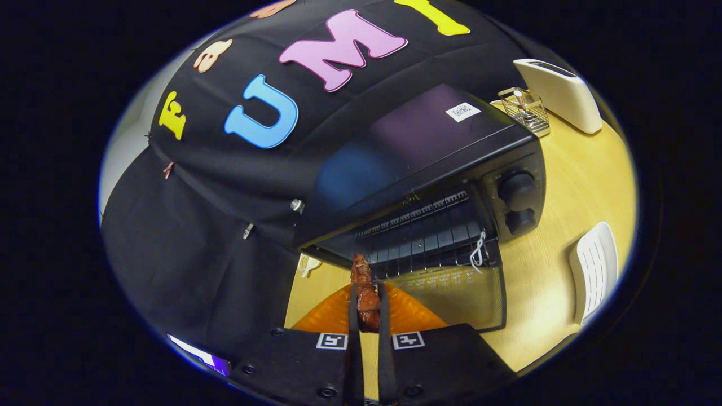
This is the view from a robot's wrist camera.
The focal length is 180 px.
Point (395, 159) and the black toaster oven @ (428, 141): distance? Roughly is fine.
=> 43 millimeters
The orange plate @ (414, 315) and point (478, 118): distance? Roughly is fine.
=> 195 millimeters
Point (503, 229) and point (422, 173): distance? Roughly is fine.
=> 140 millimeters
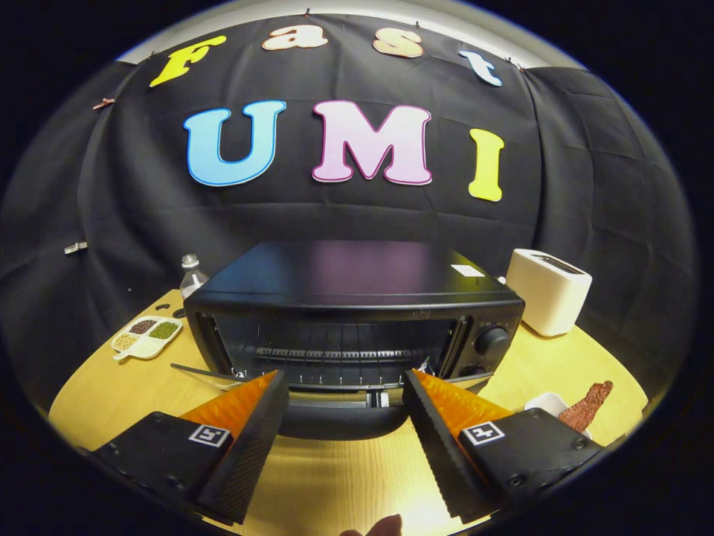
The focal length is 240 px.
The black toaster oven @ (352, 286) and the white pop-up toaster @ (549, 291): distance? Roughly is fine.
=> 458 millimeters
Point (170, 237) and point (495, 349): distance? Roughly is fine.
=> 839 millimeters
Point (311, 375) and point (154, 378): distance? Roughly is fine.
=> 272 millimeters
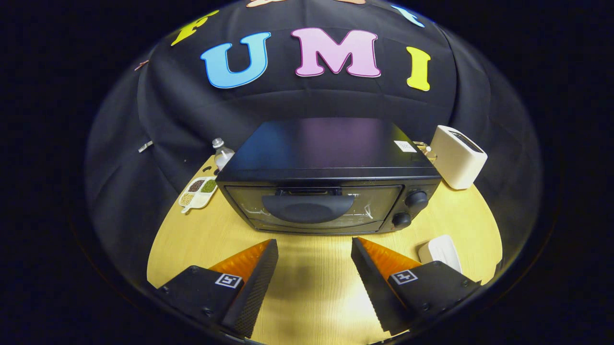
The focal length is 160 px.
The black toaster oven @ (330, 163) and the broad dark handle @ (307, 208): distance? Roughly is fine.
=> 68 millimeters
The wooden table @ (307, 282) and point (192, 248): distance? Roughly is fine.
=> 299 millimeters
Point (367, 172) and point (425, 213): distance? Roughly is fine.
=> 283 millimeters
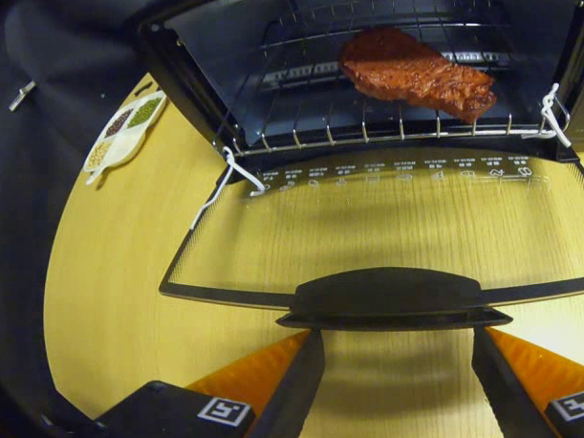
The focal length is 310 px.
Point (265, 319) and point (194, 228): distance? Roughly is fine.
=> 113 millimeters
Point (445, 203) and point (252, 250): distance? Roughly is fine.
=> 153 millimeters
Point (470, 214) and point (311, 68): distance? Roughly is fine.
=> 210 millimeters
